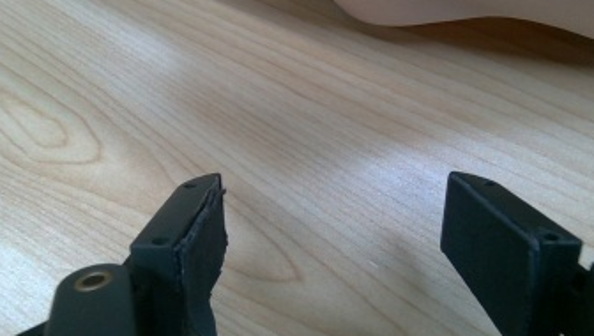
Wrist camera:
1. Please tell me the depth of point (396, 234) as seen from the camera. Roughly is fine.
118 millimetres.
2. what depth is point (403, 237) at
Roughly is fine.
118 millimetres.
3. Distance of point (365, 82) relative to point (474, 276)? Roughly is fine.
80 millimetres.
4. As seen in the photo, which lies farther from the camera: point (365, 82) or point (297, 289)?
Point (365, 82).
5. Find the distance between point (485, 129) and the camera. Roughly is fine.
132 millimetres.
